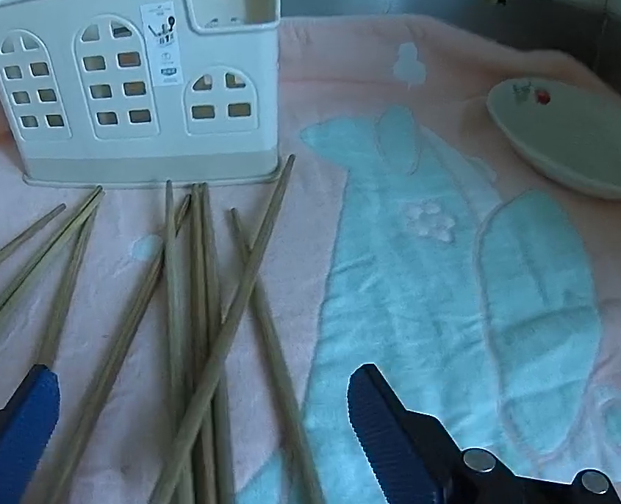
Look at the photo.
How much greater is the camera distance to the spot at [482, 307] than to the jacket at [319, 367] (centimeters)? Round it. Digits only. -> not in the image
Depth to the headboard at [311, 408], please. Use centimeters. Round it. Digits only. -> headboard not visible
